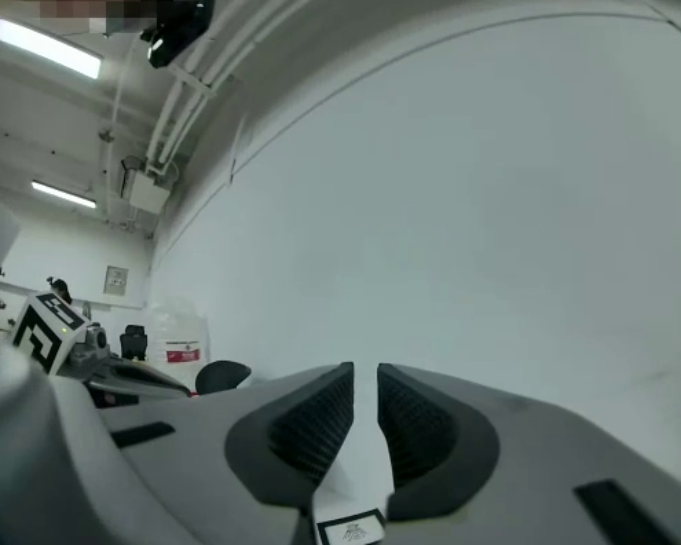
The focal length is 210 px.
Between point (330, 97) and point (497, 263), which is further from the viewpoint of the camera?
point (330, 97)

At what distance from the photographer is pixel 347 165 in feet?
1.917

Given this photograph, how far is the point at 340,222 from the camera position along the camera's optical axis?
56.5cm

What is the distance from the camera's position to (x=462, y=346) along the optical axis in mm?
335

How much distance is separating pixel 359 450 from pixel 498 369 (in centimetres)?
37.7

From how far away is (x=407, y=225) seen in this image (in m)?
0.440

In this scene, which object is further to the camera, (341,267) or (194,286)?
(194,286)

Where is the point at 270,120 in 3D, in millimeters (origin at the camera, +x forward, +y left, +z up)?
(1081, 446, 916)

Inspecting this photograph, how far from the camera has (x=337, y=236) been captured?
0.564 meters

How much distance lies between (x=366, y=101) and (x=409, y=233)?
0.522 m

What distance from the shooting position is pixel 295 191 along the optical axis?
28.46 inches

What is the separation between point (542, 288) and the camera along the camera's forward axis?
26.1 centimetres

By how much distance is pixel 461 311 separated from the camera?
346 mm

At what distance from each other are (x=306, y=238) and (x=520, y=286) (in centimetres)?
56.7

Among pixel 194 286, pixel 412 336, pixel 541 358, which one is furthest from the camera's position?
pixel 194 286

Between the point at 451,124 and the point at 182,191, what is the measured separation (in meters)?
3.254

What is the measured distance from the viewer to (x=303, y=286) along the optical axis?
61.8cm

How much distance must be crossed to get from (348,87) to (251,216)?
68.7cm

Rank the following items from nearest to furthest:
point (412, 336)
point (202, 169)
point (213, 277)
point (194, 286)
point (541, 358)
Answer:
1. point (541, 358)
2. point (412, 336)
3. point (213, 277)
4. point (194, 286)
5. point (202, 169)

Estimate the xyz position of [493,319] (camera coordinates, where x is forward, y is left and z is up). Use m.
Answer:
(0.309, -0.269, -0.087)

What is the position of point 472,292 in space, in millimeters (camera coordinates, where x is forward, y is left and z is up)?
(339, -243, -38)

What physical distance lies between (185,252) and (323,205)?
1741 mm
